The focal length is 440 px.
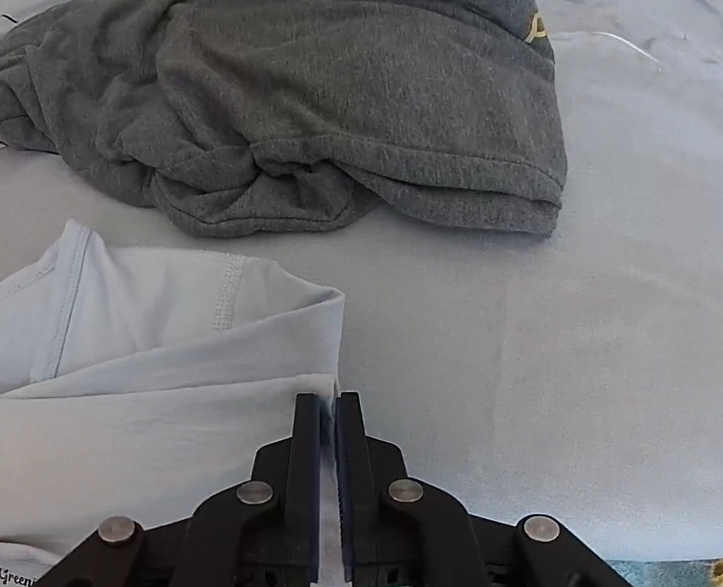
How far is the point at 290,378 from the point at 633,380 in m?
0.14

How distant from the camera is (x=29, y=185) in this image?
0.21 meters

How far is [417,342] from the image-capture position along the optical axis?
169 millimetres

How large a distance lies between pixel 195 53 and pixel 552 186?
7.98 inches

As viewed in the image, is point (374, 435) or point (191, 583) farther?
point (374, 435)

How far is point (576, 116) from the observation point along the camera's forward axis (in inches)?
9.11

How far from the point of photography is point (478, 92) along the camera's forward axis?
194 mm

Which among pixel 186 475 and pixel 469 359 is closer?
pixel 186 475

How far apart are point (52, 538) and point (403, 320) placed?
17.6 cm

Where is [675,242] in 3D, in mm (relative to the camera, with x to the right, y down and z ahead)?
(169, -27, 191)

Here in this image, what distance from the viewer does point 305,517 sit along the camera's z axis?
75 mm

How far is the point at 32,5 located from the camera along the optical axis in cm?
27.8

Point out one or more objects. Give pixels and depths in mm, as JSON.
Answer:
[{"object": "crumpled grey garment", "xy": [293, 88], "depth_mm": 191}, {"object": "light blue T-shirt", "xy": [92, 411], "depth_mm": 142}]

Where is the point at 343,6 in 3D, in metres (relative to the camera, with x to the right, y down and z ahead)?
(-0.006, -0.158, 0.206)

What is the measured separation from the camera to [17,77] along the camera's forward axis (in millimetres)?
194

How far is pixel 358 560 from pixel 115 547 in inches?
1.69

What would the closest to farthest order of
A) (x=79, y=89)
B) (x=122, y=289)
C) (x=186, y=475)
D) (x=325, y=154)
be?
(x=186, y=475) < (x=122, y=289) < (x=325, y=154) < (x=79, y=89)

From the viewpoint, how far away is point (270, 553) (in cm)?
6.6
